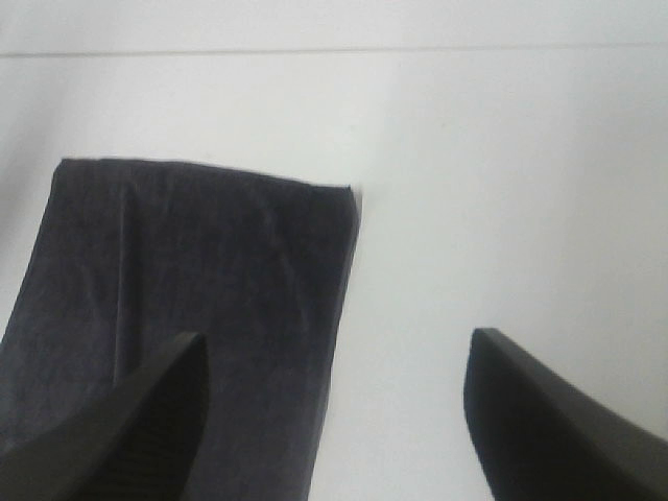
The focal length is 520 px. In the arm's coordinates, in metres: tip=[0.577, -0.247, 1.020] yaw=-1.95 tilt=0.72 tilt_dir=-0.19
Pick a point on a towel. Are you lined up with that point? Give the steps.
Towel: pixel (199, 292)
Where the gripper would land if lowered vertically: (386, 404)
Gap right in the picture ≈ -0.158 m
Gap up in the picture ≈ 0.091 m
Picture right, in the arm's axes = (cos(yaw), sin(yaw)) = (cos(-1.95), sin(-1.95)) = (-0.370, -0.929)
Picture up, in the arm's axes = (-sin(yaw), cos(yaw)) = (0.929, -0.370)
Move = gap right · picture right + gap up · picture up = -0.158 · (-0.370, -0.929) + 0.091 · (0.929, -0.370) = (0.143, 0.113) m
Target = tip + move = (0.577, -0.247) + (0.143, 0.113) = (0.720, -0.134) m
Distance to move = √(0.143² + 0.113²) = 0.182 m
Lined up (within 0.02 m)? 0.182 ≥ 0.02, so no
